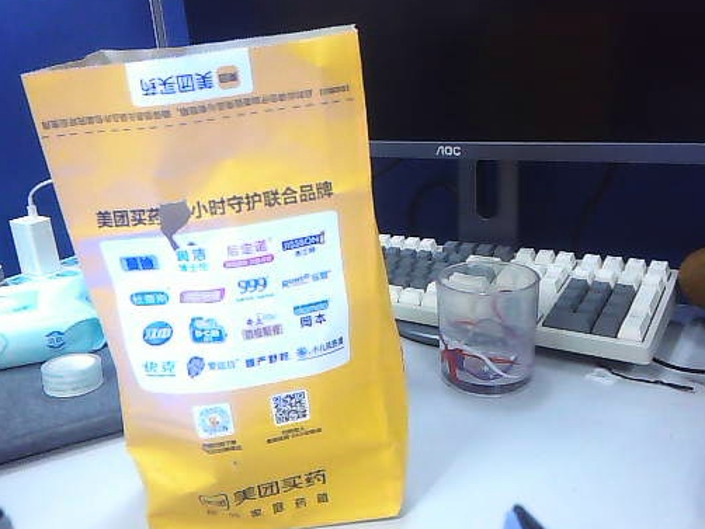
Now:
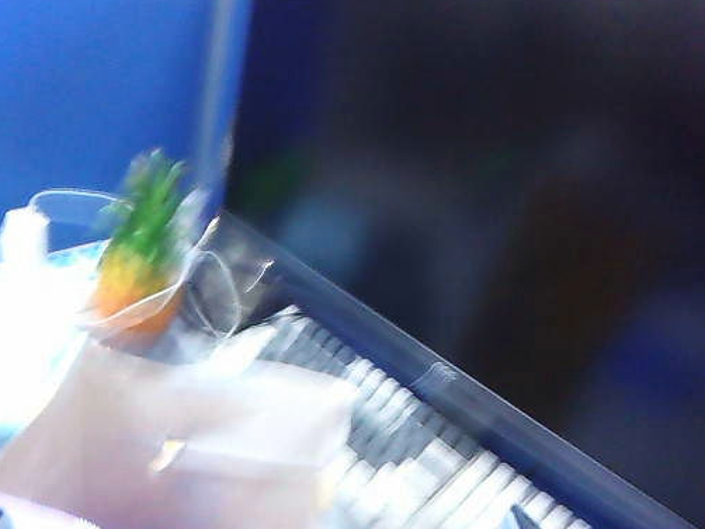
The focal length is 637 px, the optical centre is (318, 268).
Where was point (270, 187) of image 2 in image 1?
hidden
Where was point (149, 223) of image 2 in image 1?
hidden
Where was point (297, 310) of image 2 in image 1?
hidden
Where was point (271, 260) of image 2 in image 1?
hidden
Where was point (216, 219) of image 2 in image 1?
hidden
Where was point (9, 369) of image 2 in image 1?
[46, 309]
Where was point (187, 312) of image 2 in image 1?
hidden
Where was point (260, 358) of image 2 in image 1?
hidden
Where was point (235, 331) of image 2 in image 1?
hidden
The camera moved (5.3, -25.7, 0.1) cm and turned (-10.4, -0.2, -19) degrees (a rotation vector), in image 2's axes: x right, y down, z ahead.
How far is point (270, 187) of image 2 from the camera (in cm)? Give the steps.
Match in image 1: hidden, so can't triangulate
Depth by eye: about 64.8 cm
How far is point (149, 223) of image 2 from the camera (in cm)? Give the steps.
Match in image 1: hidden, so can't triangulate
Depth by eye: about 69.9 cm
